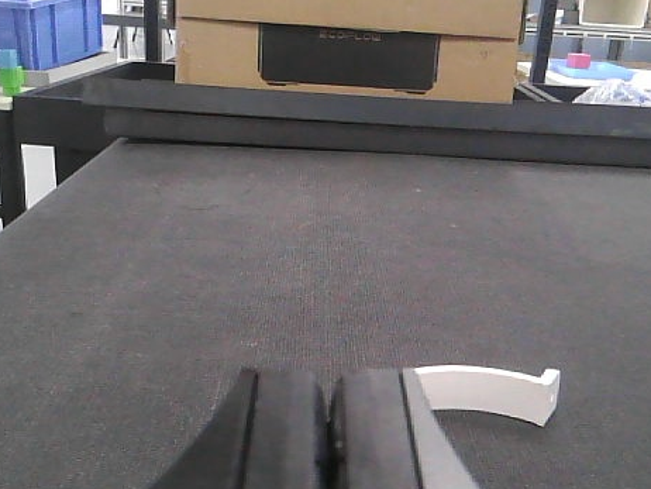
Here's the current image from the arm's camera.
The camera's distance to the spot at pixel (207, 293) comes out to 517 millimetres.
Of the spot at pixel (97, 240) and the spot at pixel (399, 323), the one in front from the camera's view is the spot at pixel (399, 323).
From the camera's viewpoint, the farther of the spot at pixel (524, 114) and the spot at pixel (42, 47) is the spot at pixel (42, 47).
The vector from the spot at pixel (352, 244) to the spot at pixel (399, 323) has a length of 147 millimetres.
